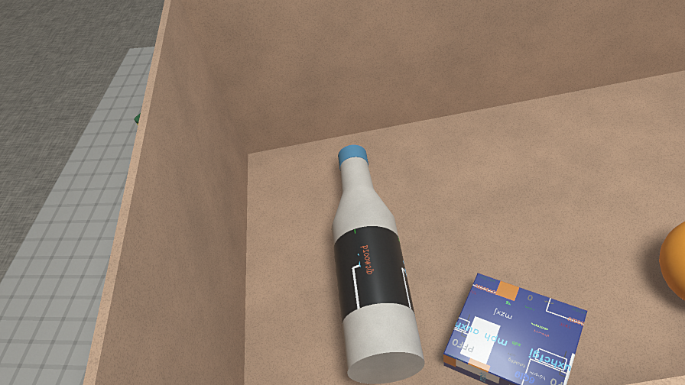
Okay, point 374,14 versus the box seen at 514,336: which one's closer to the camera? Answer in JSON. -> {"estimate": "box seen at 514,336"}
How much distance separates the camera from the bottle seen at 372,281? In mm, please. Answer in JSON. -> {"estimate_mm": 430}
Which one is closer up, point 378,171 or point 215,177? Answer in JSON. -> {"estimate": "point 215,177"}
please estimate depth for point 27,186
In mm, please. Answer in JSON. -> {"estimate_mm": 2051}
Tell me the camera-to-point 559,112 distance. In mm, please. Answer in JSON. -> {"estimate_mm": 594}
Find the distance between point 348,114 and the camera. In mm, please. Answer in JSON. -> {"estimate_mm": 602}
